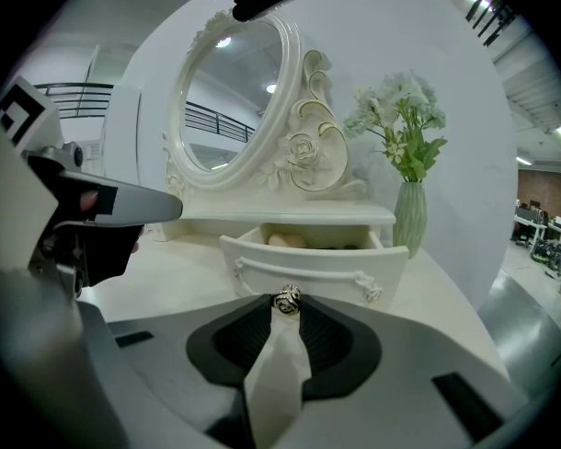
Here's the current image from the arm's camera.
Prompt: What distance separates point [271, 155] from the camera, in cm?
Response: 27.8 centimetres.

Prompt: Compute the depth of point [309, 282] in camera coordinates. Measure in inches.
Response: 4.2 inches.

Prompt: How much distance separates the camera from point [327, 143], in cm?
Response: 22.5 centimetres.

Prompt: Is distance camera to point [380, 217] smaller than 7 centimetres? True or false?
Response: False.

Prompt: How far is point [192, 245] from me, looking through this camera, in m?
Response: 0.340 metres.

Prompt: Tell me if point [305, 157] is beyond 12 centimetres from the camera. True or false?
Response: True.

